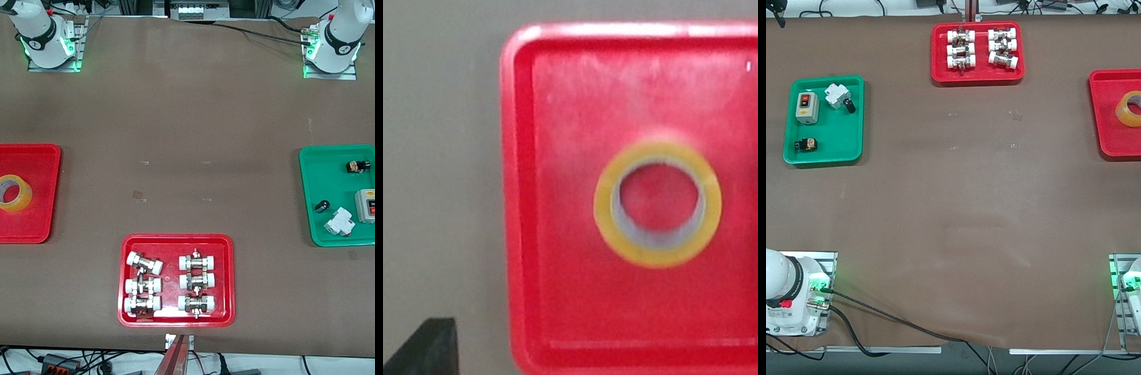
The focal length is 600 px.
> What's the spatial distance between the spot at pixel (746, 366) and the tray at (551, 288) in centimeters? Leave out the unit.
20.0
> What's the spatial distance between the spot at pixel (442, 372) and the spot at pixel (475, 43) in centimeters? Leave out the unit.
45.7
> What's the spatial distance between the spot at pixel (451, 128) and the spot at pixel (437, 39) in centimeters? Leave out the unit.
8.5
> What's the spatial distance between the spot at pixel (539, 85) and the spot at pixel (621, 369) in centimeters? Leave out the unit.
27.7
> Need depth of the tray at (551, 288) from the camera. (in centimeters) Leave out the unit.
60.1
